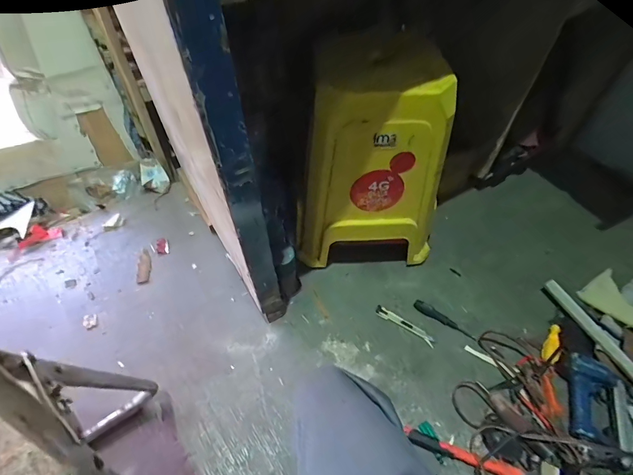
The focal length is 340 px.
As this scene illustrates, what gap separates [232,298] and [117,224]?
17.60 inches

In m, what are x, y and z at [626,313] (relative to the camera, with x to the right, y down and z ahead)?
(0.772, 0.189, 0.847)

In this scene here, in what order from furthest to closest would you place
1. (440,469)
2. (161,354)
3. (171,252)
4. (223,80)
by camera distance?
1. (171,252)
2. (161,354)
3. (440,469)
4. (223,80)

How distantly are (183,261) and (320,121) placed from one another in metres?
0.56

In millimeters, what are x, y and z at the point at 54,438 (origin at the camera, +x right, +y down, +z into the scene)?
(-221, 170, 287)

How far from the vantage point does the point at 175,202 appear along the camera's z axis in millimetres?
1065

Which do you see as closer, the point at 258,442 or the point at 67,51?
the point at 258,442

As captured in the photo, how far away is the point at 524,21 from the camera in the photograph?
792 mm

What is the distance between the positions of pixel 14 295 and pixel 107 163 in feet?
1.68

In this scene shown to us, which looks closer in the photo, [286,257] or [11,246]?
[286,257]

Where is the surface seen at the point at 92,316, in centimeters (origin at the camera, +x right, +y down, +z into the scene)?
(-55.2, 19.5, 83.7)

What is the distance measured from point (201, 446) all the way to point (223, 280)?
0.37 metres

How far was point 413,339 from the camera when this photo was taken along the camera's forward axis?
820mm

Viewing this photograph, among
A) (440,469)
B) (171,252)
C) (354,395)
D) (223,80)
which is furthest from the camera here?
(171,252)

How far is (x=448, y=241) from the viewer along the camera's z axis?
94.9 centimetres

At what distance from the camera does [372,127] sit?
2.013 feet

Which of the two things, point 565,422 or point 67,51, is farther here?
point 67,51

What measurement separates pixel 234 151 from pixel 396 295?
1.956 feet

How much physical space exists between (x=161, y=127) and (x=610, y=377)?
4.200 feet

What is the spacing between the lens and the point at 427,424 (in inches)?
28.08

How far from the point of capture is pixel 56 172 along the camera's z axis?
1152mm

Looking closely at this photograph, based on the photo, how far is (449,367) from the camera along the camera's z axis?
0.78 metres

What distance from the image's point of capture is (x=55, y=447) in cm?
28.8
